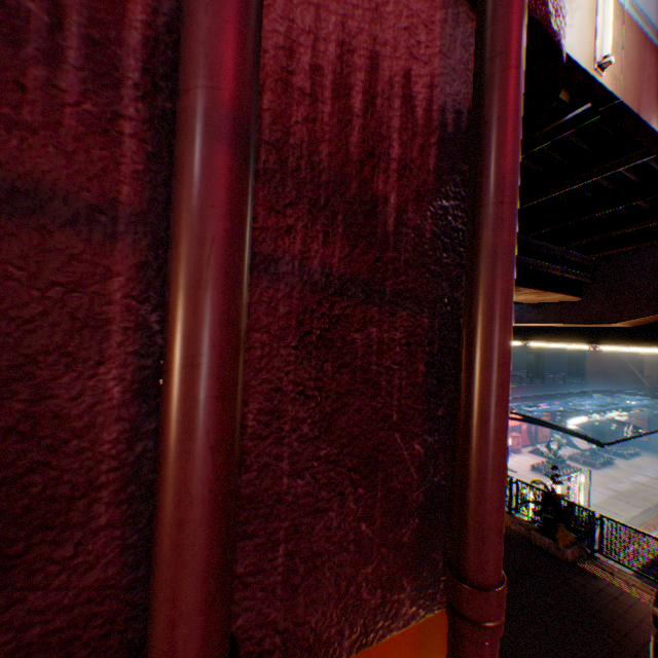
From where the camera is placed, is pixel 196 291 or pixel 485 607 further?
pixel 485 607

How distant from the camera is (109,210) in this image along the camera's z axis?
2.86ft

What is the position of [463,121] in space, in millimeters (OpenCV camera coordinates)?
(628, -969, 1539)

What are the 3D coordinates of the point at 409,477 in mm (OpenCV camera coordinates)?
(345, 636, 1408)

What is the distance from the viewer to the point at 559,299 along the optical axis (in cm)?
1109

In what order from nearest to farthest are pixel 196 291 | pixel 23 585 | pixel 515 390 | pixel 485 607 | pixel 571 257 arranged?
1. pixel 196 291
2. pixel 23 585
3. pixel 485 607
4. pixel 571 257
5. pixel 515 390

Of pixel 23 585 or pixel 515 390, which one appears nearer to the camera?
pixel 23 585

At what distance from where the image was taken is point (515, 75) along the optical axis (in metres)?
1.27

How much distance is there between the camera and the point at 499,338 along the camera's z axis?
1.26 metres

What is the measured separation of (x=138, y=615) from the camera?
0.92 metres

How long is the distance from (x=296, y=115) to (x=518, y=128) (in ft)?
2.85

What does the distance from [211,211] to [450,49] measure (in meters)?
1.50

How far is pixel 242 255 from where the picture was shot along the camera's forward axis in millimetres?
787

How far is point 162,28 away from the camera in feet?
3.04

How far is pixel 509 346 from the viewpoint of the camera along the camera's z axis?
128 centimetres

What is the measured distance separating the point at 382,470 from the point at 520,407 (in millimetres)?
30468

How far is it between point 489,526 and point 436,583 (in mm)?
491

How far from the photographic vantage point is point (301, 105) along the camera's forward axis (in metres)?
1.14

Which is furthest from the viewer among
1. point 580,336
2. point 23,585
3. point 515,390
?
point 515,390

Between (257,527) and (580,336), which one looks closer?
(257,527)

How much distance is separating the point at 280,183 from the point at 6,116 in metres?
0.68

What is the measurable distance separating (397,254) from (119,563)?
1.35m

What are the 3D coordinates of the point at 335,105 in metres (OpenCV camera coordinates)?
(0.02, -0.82, 1.20)
